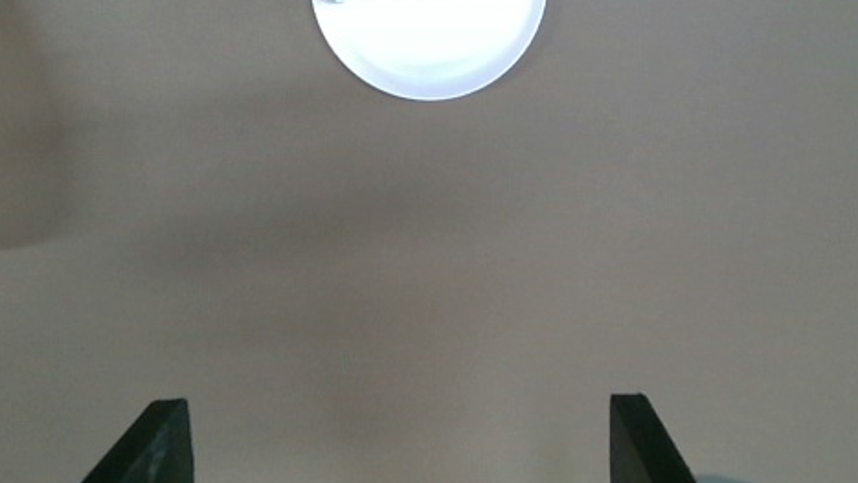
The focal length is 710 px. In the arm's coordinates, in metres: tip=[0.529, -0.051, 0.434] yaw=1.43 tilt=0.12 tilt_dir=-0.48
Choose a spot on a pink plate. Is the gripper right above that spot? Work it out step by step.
Pink plate: pixel (436, 48)
Spot straight below the gripper: (449, 103)
Gap right in the image: about -0.011 m
Gap up in the image: about 0.046 m
Image right, in the arm's axes = (cos(yaw), sin(yaw)) = (cos(1.43), sin(1.43)) = (0.140, 0.990)
Image up, in the arm's axes = (-sin(yaw), cos(yaw)) = (-0.990, 0.140)
Move = gap right * image right + gap up * image up = -0.011 * (0.140, 0.990) + 0.046 * (-0.990, 0.140) = (-0.047, -0.004) m
Target = tip + move = (0.529, -0.051) + (-0.047, -0.004) = (0.482, -0.055) m
Distance to move = sqrt((-0.047)^2 + (-0.004)^2) = 0.047 m
Lined up (within 0.02 m)? 0.047 >= 0.02, so no
